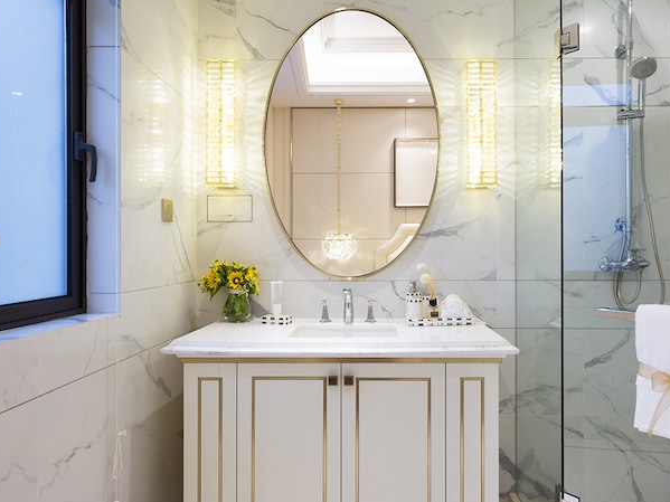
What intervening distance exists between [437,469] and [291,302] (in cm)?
99

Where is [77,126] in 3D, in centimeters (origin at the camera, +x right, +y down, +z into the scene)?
(-84, -41, 170)

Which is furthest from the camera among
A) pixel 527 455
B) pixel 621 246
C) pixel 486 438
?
pixel 527 455

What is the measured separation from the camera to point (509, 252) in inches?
91.4

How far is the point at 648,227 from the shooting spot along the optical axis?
1.43 meters

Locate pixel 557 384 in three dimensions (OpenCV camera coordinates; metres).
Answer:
(0.81, 0.49, 1.80)

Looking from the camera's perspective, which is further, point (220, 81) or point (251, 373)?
point (220, 81)

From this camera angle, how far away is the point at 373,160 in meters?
2.33

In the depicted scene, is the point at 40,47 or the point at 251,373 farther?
the point at 251,373

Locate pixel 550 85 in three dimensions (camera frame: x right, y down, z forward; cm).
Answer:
(82, -63, 185)

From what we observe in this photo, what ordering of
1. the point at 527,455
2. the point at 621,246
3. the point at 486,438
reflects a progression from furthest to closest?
the point at 527,455
the point at 486,438
the point at 621,246

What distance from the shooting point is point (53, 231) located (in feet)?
5.25

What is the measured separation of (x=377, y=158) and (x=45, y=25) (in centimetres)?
134

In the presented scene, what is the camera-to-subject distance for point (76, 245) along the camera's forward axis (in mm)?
1697

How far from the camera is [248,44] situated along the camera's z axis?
2390 mm

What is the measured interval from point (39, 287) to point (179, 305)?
2.45 feet

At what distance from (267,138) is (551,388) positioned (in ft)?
5.32

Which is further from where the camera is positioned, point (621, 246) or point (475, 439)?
point (475, 439)

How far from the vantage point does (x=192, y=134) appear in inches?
93.6

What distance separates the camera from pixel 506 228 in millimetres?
2328

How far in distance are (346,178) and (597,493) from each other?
5.12 feet

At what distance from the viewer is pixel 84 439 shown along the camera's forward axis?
60.4 inches

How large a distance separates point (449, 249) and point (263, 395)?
1078 mm
